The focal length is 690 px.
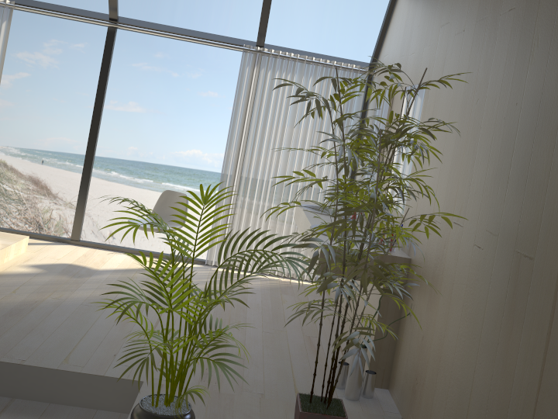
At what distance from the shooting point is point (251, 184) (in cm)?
646

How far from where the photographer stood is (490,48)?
123 inches

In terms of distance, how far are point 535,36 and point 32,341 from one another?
304 centimetres

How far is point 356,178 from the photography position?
21.2 feet

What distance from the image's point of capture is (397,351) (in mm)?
4023

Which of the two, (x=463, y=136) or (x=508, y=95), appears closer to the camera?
(x=508, y=95)

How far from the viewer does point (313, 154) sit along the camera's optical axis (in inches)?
254

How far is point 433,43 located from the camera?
424 cm

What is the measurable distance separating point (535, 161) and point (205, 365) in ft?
7.58

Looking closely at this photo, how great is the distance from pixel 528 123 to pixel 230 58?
14453 mm

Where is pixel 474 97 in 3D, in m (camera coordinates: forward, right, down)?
(3.25, 0.95, -0.54)

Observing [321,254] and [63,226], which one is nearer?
[321,254]

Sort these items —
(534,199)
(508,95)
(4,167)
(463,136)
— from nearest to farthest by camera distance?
(534,199)
(508,95)
(463,136)
(4,167)

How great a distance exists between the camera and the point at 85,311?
4.62 meters

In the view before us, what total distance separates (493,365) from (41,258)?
4235 millimetres

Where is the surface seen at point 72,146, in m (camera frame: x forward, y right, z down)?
(16.15, -4.79, -1.48)

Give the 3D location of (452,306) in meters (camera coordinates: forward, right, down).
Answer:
(3.15, 0.79, 0.44)

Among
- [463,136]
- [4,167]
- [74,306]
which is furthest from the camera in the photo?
[4,167]

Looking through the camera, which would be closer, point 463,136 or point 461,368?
point 461,368

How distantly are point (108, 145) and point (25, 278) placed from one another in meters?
11.6

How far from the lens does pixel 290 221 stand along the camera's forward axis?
6475 mm

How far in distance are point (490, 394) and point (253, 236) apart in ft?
13.3

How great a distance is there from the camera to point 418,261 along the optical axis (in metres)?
3.85
